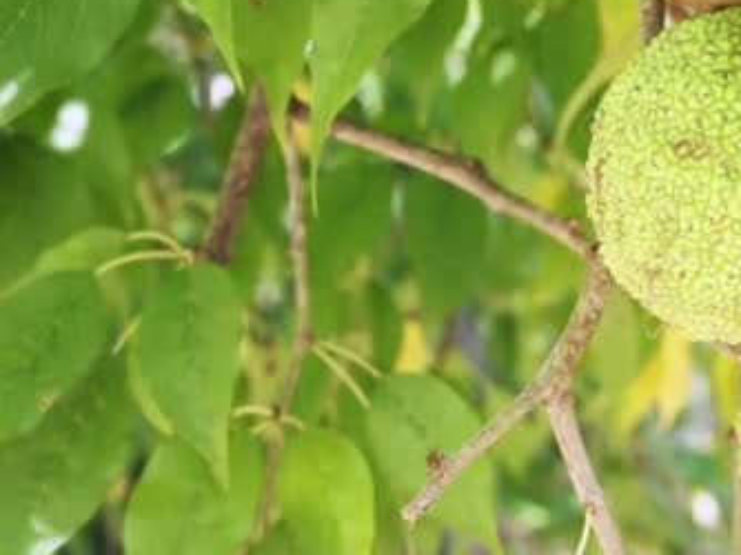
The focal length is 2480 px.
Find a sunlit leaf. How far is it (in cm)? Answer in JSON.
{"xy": [189, 358], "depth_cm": 97.2}
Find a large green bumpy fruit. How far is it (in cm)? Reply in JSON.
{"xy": [735, 178], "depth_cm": 83.8}
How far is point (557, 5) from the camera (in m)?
1.265
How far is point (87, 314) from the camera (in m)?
1.025
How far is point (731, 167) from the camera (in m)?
0.839
